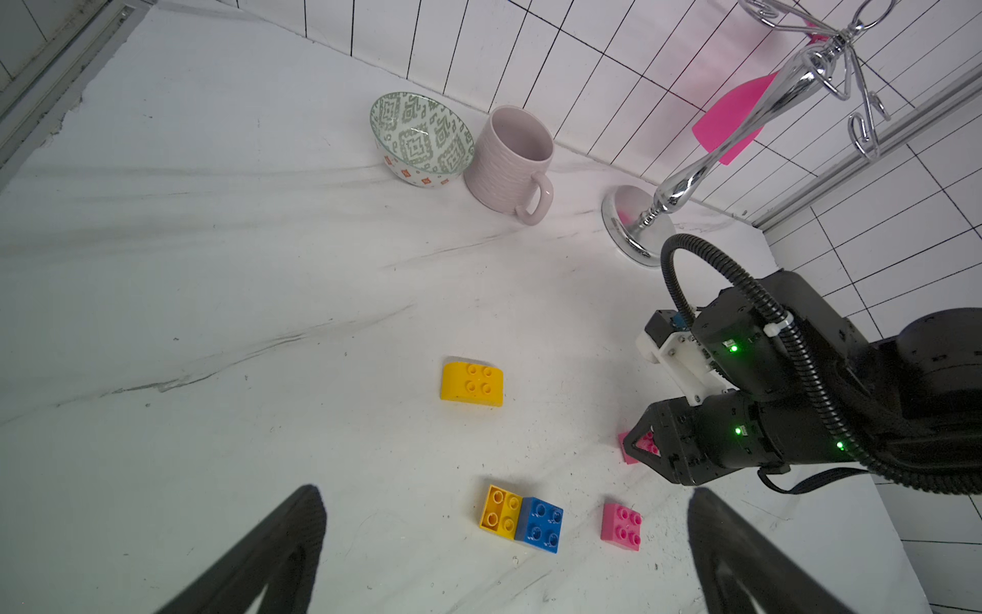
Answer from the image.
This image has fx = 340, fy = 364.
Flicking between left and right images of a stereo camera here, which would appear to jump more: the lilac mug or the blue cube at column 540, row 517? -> the blue cube
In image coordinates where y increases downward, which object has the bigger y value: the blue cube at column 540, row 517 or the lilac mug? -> the blue cube
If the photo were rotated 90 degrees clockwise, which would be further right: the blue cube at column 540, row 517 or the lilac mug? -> the lilac mug
